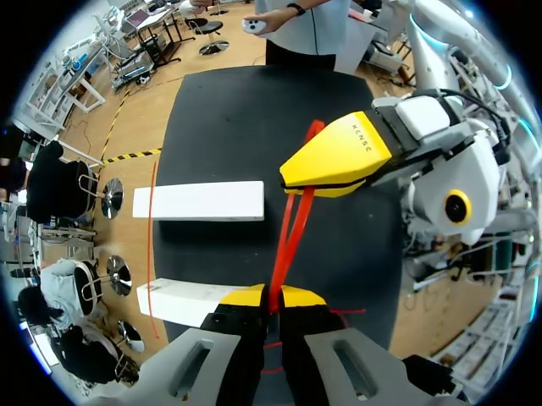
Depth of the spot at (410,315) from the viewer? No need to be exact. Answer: The camera is 119 centimeters from the spot at (410,315).
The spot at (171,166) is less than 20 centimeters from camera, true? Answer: No
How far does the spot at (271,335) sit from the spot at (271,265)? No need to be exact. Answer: Estimated: 19 centimeters.
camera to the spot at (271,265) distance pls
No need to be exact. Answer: 40 centimeters, roughly.
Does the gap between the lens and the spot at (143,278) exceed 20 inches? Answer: Yes
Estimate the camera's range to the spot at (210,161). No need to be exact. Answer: 42 centimeters from the camera.
